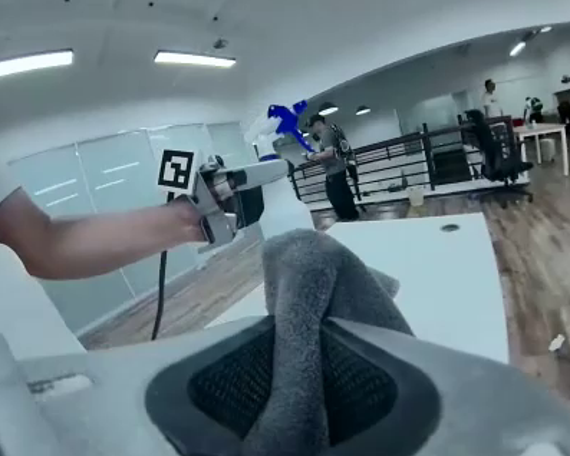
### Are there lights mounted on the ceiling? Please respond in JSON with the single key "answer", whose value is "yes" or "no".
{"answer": "yes"}

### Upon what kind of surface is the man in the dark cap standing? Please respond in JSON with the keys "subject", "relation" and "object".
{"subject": "man in the dark cap", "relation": "on", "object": "wooden floor"}

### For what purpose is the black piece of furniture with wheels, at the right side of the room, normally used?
Sitting at a desk

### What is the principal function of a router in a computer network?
Forwarding data between networks

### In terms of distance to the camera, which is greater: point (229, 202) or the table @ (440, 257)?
The table @ (440, 257).

